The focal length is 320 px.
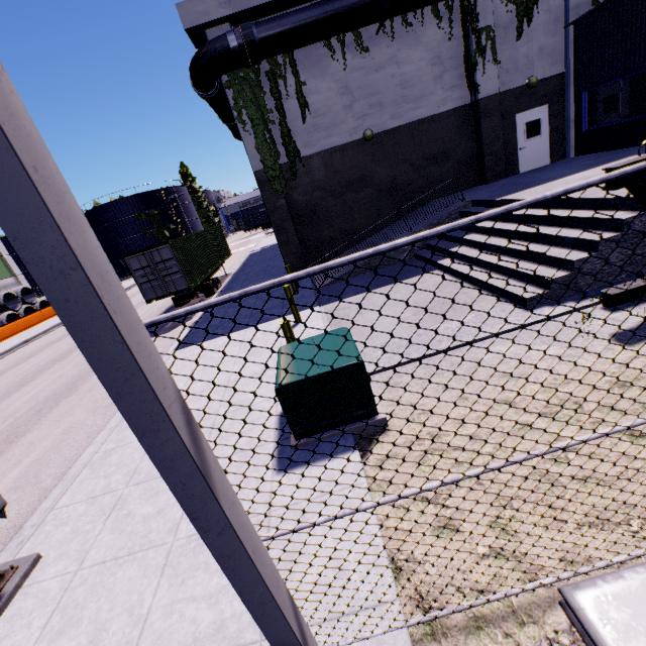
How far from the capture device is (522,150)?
583 inches

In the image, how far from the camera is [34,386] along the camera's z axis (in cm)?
1280

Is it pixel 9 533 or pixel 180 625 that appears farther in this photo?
pixel 9 533

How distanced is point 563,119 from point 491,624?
19.1 meters

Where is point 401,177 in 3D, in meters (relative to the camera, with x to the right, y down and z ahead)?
(3.62, -6.75, 14.94)

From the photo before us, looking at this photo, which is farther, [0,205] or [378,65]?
[378,65]

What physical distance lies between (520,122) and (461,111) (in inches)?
107

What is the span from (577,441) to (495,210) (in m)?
1.64

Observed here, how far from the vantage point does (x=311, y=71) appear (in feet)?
43.3

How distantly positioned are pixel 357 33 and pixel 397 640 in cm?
1743

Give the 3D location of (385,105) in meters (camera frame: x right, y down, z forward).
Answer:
(2.67, -9.34, 13.88)

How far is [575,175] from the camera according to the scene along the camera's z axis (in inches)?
412

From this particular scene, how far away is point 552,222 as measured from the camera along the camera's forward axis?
26.1 ft

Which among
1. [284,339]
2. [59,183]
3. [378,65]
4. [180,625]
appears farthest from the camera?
[378,65]

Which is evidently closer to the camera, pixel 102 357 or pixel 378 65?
pixel 102 357

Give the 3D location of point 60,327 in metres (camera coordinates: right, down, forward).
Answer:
(-20.81, 0.36, 25.56)

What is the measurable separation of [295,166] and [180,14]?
6.21 meters

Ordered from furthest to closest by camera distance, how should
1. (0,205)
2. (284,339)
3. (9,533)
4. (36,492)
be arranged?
(284,339)
(36,492)
(9,533)
(0,205)

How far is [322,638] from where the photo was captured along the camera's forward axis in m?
2.69

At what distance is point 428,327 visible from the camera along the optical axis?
23.5ft

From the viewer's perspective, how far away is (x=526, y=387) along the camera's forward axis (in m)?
4.81

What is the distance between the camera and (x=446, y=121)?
14320 mm

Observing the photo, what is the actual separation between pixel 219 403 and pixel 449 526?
4882 mm
